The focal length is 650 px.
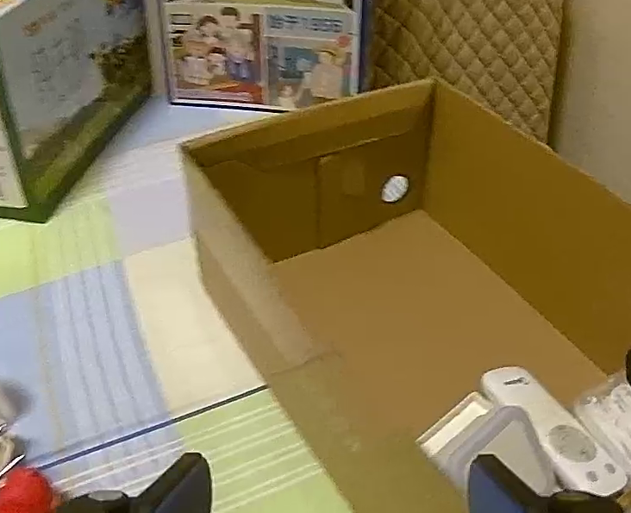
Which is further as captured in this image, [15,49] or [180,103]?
[180,103]

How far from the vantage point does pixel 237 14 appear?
2.129ft

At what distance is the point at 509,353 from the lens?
0.45 metres

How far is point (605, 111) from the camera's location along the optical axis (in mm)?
949

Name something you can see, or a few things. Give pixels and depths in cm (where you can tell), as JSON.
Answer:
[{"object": "open cardboard box", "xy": [532, 245], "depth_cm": 46.0}, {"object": "grey square container", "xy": [509, 451]}, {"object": "white remote", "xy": [557, 428], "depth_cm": 36.6}]

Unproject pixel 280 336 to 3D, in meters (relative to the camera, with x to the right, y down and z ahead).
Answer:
(-0.019, 0.043, 0.345)

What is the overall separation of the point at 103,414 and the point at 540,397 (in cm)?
29.0

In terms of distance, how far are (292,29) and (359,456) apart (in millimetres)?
485

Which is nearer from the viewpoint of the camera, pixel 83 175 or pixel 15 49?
pixel 15 49

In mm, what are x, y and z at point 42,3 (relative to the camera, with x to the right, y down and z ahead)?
(-239, -225, 499)

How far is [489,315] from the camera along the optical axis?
18.82 inches

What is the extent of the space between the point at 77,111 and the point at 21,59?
114 mm

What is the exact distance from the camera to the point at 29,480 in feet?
1.09

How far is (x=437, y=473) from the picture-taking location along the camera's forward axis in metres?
0.23

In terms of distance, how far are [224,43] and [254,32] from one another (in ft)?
0.12

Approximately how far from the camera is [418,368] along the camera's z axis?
1.438 ft

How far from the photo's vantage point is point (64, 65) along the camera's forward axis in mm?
555
